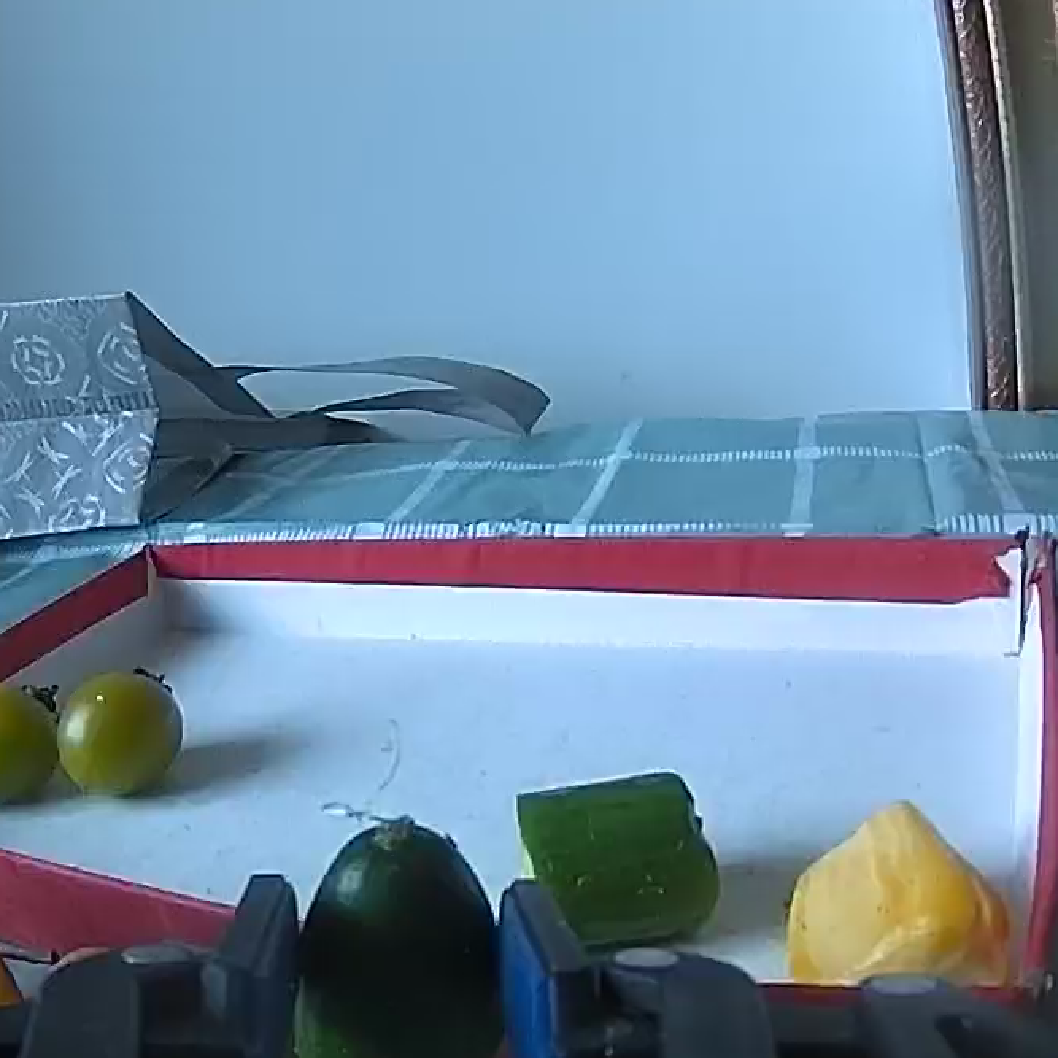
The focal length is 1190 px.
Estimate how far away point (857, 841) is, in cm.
21.4
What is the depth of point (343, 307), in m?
0.815
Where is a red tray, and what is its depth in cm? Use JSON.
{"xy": [1047, 718], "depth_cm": 22.8}
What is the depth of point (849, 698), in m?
0.308
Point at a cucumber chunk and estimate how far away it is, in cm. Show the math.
Position in the image: (618, 857)
Opposite edges: (531, 877), (712, 851)
Size in pixels = √((712 - 531)² + (877 - 851)²) = 183 px
Real size ≈ 3.6 cm
Depth = focal length × real size / size in pixels = 1190 × 3.6 / 183 = 23.4 cm
